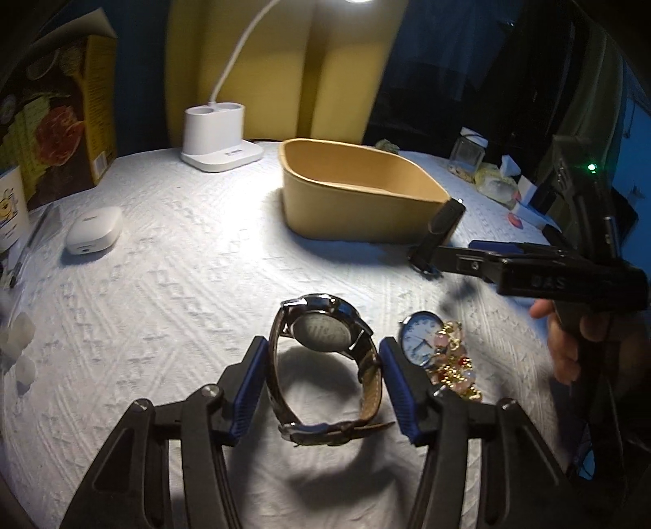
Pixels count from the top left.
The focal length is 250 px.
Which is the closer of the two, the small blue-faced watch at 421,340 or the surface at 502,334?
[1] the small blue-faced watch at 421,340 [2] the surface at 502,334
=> 1
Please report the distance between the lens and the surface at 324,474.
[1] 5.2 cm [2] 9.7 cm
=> 2
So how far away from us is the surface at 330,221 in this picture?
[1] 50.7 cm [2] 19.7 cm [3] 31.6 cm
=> 2
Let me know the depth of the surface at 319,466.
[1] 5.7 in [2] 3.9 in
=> 2
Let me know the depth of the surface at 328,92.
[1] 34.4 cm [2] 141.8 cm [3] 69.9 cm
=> 1
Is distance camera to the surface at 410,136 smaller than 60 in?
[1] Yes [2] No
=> 1
